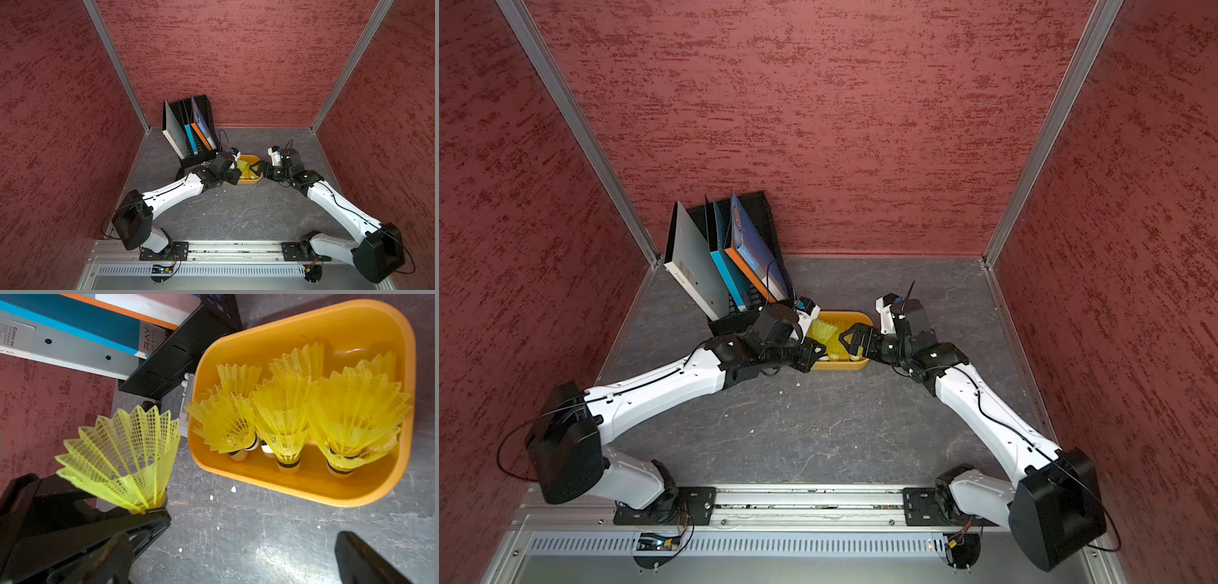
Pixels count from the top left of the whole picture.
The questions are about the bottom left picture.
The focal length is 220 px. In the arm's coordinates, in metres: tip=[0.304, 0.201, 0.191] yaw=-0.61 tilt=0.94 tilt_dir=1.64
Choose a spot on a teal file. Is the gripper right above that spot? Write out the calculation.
Teal file: pixel (61, 310)
Going straight down, the gripper lands at: (345, 505)
Error right in the image ≈ -0.276 m
Error up in the image ≈ 0.229 m
Image right, in the arm's axes = (cos(yaw), sin(yaw)) = (cos(-0.61), sin(-0.61)) = (0.820, -0.573)
Image up, in the arm's axes = (-sin(yaw), cos(yaw)) = (0.573, 0.820)
Move = error right * image right + error up * image up = -0.276 * (0.820, -0.573) + 0.229 * (0.573, 0.820) = (-0.095, 0.346) m
Goal = tip + move = (0.304, 0.201) + (-0.095, 0.346) = (0.209, 0.547) m
Distance to move = sqrt((-0.095)^2 + 0.346^2) = 0.359 m
Lined up (within 0.02 m)? 0.359 >= 0.02, so no
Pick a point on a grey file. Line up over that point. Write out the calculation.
Grey file: pixel (69, 350)
Going straight down, the gripper lands at: (345, 505)
Error right in the image ≈ -0.361 m
Error up in the image ≈ 0.218 m
Image right, in the arm's axes = (cos(yaw), sin(yaw)) = (cos(-0.61), sin(-0.61)) = (0.820, -0.573)
Image up, in the arm's axes = (-sin(yaw), cos(yaw)) = (0.573, 0.820)
Move = error right * image right + error up * image up = -0.361 * (0.820, -0.573) + 0.218 * (0.573, 0.820) = (-0.171, 0.386) m
Goal = tip + move = (0.304, 0.201) + (-0.171, 0.386) = (0.133, 0.587) m
Distance to move = sqrt((-0.171)^2 + 0.386^2) = 0.422 m
Lined up to begin with (within 0.02 m)? 0.422 >= 0.02, so no
